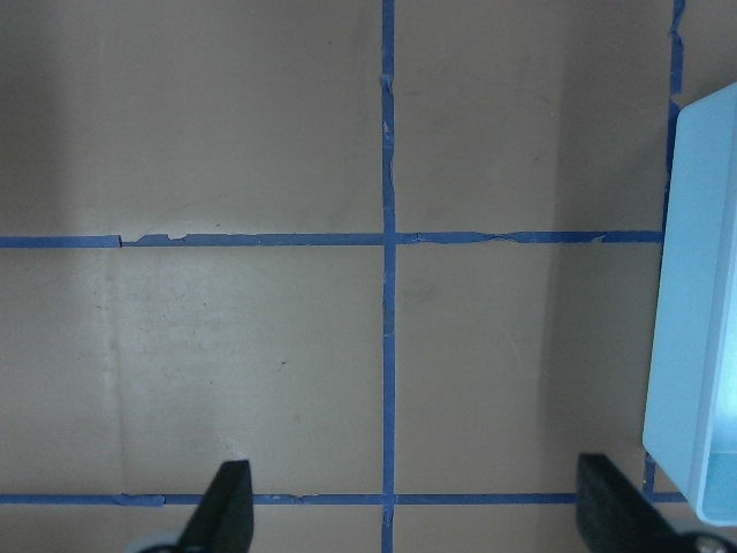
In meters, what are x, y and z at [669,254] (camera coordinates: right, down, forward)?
(0.248, -0.019, 0.444)

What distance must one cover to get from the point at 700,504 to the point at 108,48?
0.570 metres

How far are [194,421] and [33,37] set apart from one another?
349 mm

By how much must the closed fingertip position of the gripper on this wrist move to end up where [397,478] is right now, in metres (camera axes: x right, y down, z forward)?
(0.013, 0.126, 0.327)

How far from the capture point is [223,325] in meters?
0.468

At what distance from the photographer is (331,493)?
0.490 m

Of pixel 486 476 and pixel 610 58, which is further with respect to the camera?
pixel 486 476

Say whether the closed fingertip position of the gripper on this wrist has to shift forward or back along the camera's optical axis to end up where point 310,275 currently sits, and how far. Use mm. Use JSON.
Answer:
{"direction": "forward", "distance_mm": 301}

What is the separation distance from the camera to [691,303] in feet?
1.329

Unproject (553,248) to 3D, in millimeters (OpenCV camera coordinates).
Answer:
(155, -24, 455)

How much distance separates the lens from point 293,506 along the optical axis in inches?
19.36

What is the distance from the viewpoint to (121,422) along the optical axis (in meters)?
0.482

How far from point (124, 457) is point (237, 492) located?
419 millimetres

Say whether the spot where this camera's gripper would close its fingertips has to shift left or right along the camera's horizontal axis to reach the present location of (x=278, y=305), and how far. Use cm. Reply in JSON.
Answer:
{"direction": "left", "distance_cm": 9.2}

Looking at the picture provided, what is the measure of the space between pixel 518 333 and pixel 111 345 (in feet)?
1.173

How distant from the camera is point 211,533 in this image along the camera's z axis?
11.1cm

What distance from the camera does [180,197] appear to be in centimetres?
45.3

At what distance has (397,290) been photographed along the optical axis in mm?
462

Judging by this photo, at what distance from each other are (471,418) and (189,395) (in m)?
0.252

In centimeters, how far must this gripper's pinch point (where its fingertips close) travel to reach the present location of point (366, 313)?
30.7

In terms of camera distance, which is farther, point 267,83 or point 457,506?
point 457,506

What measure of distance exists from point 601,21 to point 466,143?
143 millimetres

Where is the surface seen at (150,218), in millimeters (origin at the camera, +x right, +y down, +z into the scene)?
(-188, -50, 455)

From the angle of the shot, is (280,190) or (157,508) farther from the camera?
(157,508)

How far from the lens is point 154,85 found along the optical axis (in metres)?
0.439
